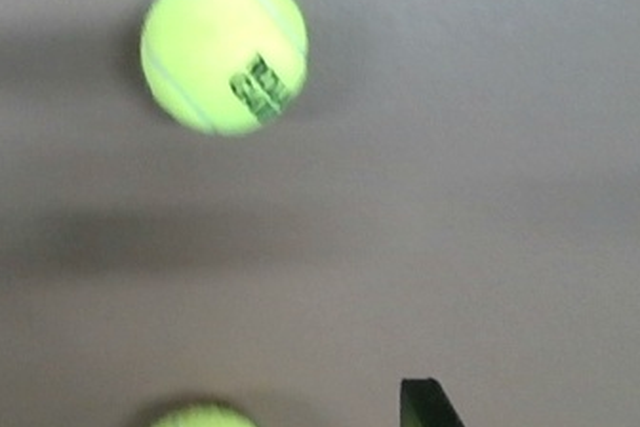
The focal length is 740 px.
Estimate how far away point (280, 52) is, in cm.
28.9
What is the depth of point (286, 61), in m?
0.290
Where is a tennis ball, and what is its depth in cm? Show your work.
Location: (221, 40)
Opposite edges: (141, 49), (305, 49)
Size in pixels = 305 - 141 = 164 px
Real size ≈ 6.6 cm
Depth = focal length × real size / size in pixels = 740 × 6.6 / 164 = 29.8 cm
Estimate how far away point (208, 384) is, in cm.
36.7
